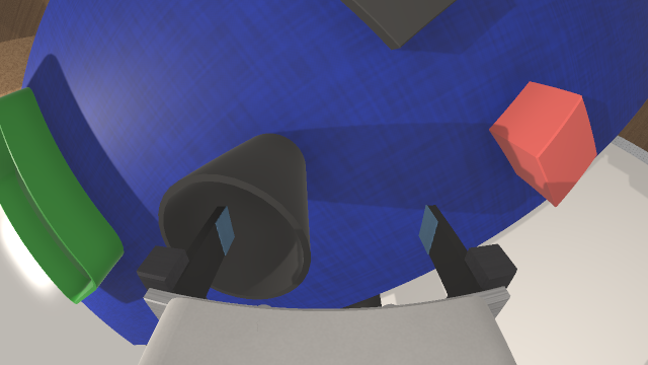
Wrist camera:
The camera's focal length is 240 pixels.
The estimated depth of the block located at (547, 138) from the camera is 0.100 m.
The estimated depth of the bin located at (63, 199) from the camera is 0.166 m.
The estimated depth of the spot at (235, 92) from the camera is 0.152 m.
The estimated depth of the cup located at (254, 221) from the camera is 0.159 m.
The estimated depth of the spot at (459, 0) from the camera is 0.114 m.
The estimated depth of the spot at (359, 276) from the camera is 0.229 m.
